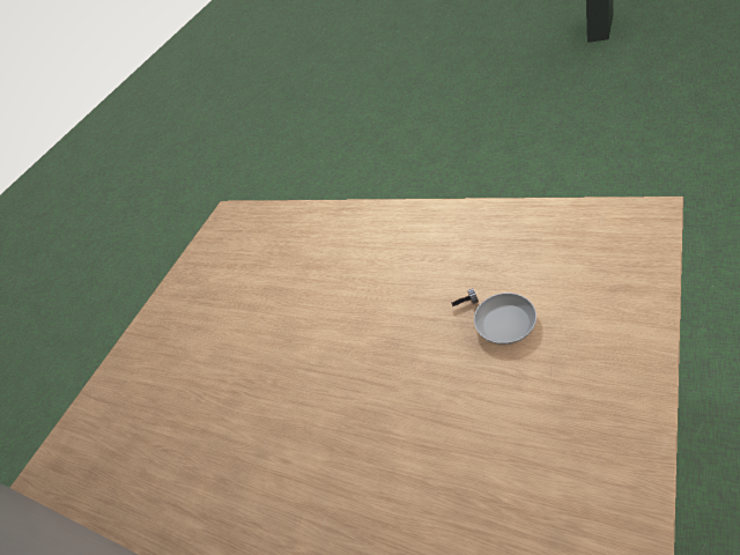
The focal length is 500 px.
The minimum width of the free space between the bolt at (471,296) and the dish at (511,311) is 1.4 cm.
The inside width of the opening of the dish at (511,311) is 10.4 cm.
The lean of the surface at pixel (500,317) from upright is 90 deg.
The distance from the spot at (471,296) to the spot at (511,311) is 7.7 cm.
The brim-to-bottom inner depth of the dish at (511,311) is 1.9 cm.
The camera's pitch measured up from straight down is 46 deg.
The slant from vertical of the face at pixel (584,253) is 90 deg.
